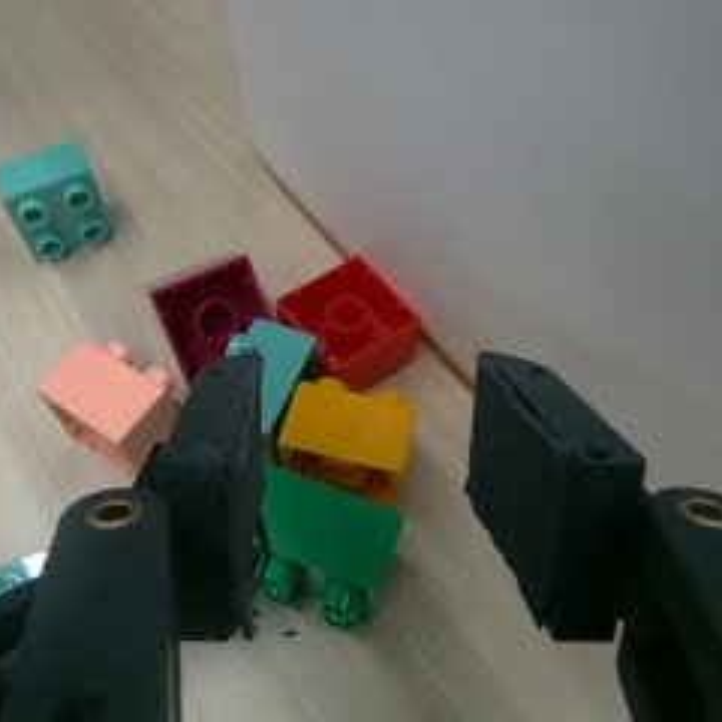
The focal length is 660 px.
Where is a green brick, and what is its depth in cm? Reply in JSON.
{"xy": [43, 182], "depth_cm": 21.9}
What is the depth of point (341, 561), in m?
0.145
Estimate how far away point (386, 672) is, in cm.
16.1
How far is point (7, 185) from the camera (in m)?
0.219
